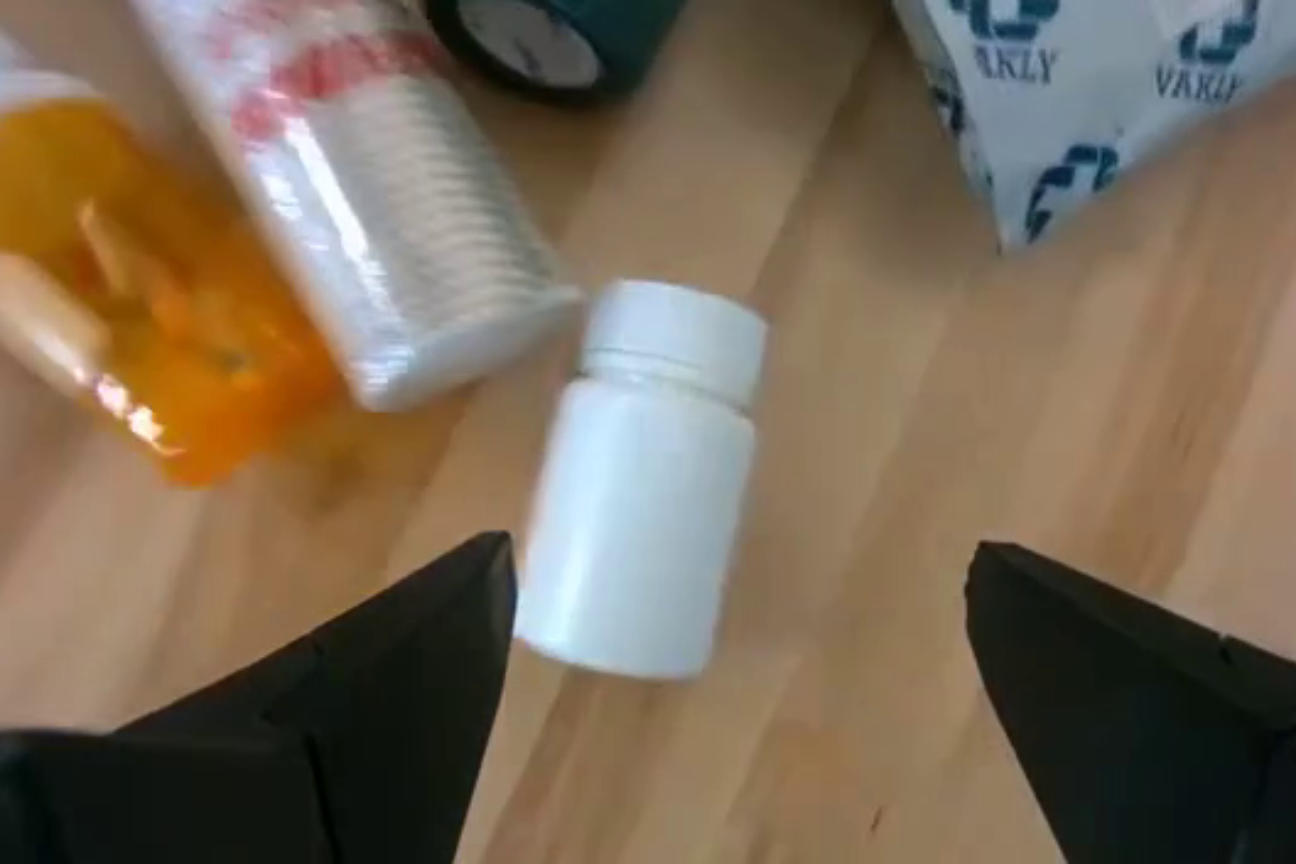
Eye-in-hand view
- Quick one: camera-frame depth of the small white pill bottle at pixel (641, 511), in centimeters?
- Close to 14.6 centimeters.
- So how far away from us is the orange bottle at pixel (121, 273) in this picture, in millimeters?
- About 139 millimeters.
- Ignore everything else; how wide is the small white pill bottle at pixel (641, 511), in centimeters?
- About 4.0 centimeters across.
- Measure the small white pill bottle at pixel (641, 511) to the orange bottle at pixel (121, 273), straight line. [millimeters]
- It's about 102 millimeters.
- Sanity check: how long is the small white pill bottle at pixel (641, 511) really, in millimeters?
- Roughly 72 millimeters.
